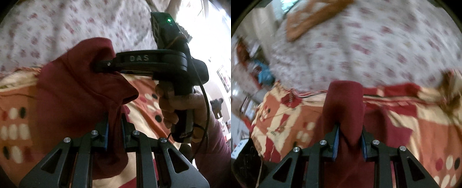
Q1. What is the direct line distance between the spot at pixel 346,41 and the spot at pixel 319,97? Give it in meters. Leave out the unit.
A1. 0.262

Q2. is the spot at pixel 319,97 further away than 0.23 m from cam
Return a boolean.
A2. true

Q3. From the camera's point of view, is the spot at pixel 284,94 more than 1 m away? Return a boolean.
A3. false

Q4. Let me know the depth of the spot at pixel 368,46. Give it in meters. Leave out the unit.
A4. 0.233

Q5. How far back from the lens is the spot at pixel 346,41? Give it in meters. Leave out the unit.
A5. 0.248

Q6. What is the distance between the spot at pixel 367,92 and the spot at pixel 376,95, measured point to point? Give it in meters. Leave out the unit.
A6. 0.034

